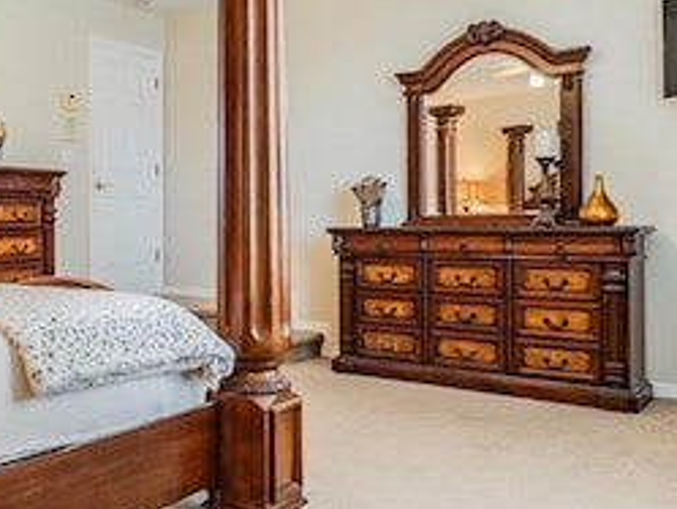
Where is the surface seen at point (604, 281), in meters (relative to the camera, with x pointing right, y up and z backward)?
(1.22, -0.12, -4.34)

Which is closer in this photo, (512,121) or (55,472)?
(55,472)

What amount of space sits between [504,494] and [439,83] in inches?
114

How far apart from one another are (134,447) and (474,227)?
3102 mm

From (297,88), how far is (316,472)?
3350 mm

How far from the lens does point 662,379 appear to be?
476 cm

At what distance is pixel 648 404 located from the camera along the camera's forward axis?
177 inches

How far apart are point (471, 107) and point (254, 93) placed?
10.3ft

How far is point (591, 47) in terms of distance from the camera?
15.8 ft

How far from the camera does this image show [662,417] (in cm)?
424

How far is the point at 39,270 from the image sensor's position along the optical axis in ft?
14.3

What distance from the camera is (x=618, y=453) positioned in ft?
11.6

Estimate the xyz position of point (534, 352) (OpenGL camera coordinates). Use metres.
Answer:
(0.93, -0.49, -4.49)

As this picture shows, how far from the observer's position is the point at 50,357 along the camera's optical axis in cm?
166

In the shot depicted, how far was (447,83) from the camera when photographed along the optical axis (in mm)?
5176

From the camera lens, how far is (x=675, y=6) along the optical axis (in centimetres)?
451

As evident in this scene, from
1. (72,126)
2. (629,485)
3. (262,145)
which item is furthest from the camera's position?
(72,126)

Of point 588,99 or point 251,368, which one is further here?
point 588,99

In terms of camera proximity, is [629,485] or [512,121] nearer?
[629,485]

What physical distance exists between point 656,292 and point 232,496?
323 centimetres

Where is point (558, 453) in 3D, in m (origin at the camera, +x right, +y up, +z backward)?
(0.81, -0.77, -3.48)

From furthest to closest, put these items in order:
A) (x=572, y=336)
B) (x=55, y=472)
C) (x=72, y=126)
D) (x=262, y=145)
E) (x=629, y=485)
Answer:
(x=72, y=126) → (x=572, y=336) → (x=629, y=485) → (x=262, y=145) → (x=55, y=472)

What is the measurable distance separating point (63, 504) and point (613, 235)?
325 cm
